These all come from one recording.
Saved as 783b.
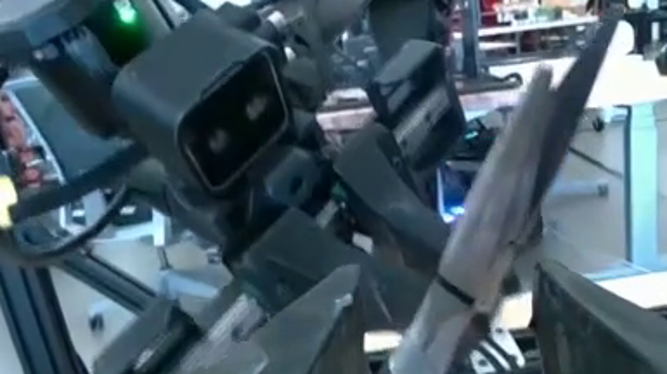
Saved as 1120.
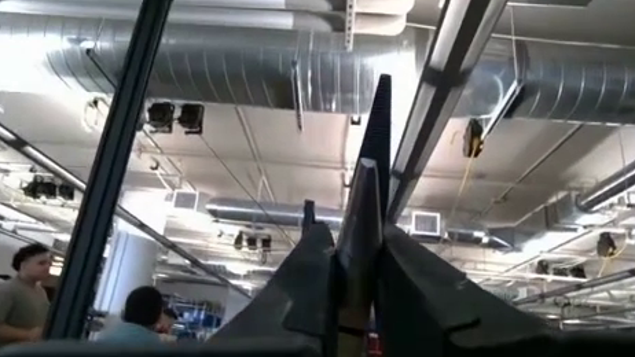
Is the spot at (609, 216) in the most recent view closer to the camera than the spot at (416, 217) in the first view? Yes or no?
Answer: no
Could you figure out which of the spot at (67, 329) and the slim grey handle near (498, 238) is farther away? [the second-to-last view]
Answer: spot at (67, 329)
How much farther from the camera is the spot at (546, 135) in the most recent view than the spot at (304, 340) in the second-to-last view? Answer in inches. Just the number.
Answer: 95.7
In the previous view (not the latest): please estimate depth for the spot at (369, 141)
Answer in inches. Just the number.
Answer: 8.5
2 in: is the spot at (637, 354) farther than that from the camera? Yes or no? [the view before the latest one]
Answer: yes
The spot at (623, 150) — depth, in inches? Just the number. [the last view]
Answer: 101.5
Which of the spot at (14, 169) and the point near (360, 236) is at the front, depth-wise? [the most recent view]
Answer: point near (360, 236)
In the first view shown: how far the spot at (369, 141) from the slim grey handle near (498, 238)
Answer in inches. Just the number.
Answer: 3.9
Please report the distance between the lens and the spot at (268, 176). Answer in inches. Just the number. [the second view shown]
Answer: 128.9
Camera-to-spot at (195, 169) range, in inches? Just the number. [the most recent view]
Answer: 126.6
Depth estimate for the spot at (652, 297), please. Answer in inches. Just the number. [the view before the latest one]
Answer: 24.5
